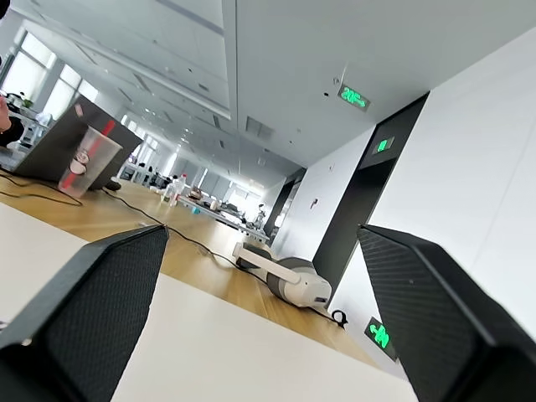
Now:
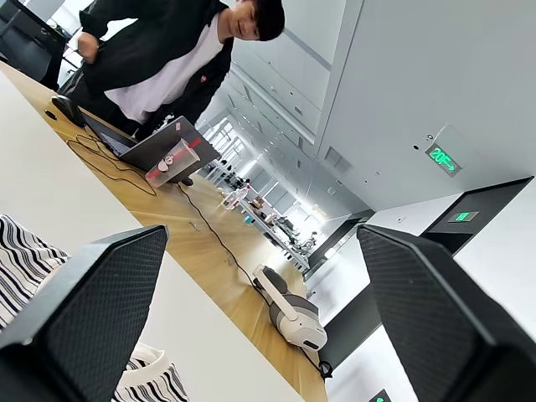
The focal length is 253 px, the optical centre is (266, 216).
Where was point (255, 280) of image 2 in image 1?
[239, 260]
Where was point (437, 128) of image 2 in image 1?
[341, 69]
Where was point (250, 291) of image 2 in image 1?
[238, 273]
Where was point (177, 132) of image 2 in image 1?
[80, 119]
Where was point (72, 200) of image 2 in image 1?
out of view
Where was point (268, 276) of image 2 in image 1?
[252, 251]
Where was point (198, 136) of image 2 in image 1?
[110, 118]
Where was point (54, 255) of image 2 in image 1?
out of view
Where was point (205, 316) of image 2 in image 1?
[214, 312]
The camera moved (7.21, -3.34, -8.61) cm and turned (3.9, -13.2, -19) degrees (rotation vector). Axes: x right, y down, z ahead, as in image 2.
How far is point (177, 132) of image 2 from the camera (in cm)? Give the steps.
Same point in image 1: (80, 119)
Lens distortion: small
Corrected for the turn = (80, 119) rotated by (-3.9, 13.2, 19) degrees = (192, 109)
Parallax in y = 109 - 132 = -23 px
Pixels from centre = 109 - 216 = -107 px
Depth = (focal length * move down - pixels from centre * move ahead) / parallax = (253 * (-3.34) - (-107) * (-8.61)) / (-23) = (-845.02 - 921.27) / (-23) = -1766.29 / (-23) = 76.8 cm
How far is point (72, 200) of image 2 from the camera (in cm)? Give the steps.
Same point in image 1: out of view, so can't triangulate
Depth ~ 42.1 cm
